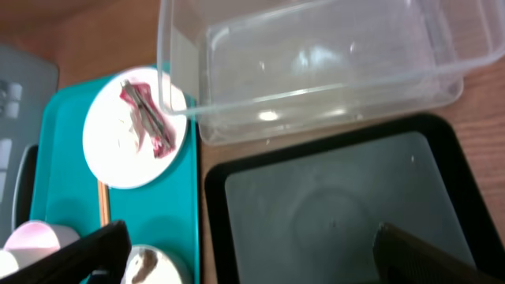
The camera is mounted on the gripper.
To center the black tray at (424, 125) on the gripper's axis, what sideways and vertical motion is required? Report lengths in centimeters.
18.9 to the right, then 2.8 down

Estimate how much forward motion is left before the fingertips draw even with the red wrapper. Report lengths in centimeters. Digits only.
26.1

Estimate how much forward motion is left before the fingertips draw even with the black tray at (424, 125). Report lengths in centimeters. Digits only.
18.8

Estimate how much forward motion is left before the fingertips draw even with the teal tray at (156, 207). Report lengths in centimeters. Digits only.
22.1

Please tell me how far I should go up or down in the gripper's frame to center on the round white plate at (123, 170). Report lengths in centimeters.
12.9 down

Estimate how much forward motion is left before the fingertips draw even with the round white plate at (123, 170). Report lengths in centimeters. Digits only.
25.8

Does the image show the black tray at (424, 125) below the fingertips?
no

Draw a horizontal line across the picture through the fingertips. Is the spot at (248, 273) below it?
yes

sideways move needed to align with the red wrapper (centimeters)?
13.0 to the left

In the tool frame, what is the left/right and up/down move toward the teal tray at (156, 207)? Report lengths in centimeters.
13.6 to the left, then 16.8 down

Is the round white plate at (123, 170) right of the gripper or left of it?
left

